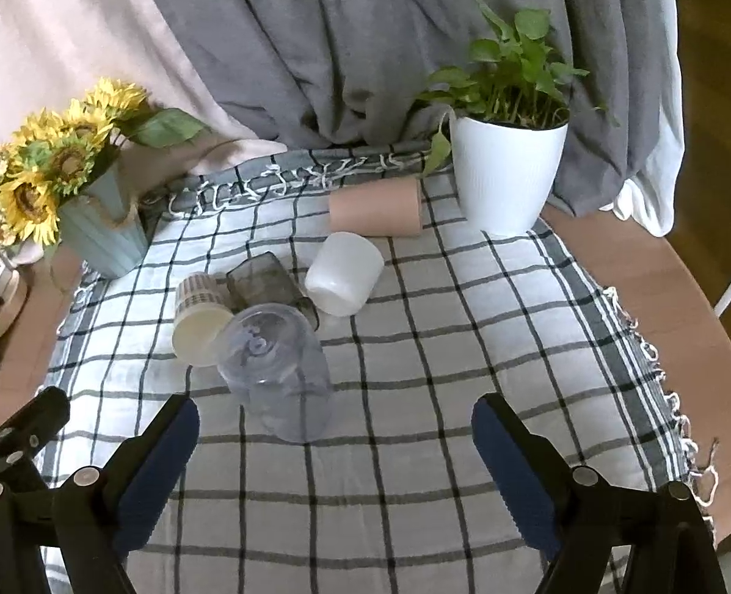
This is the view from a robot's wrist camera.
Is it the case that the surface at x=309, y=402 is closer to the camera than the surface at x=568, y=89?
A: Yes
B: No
A
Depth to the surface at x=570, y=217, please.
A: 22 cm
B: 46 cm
B
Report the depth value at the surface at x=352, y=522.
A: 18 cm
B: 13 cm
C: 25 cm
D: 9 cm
C
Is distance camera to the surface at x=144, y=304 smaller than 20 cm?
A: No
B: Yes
A
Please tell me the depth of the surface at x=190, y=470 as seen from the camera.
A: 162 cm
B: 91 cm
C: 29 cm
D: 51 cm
C
